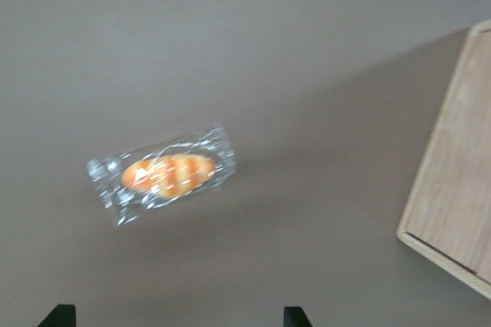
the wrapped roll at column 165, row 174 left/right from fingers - 3.7 centimetres to the left
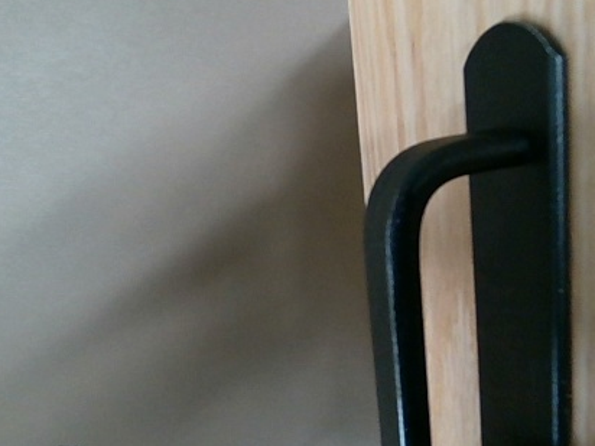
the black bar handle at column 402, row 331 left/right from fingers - 3.4 centimetres to the right
